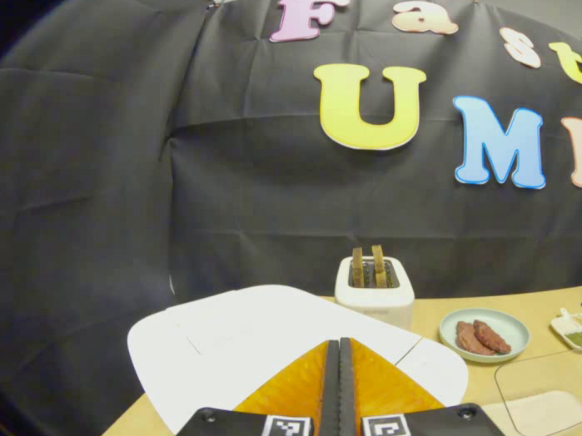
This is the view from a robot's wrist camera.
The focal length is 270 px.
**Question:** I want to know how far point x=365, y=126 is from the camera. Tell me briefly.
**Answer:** From where the picture was taken, point x=365, y=126 is about 0.719 metres away.

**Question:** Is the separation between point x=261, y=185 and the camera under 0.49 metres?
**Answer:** no

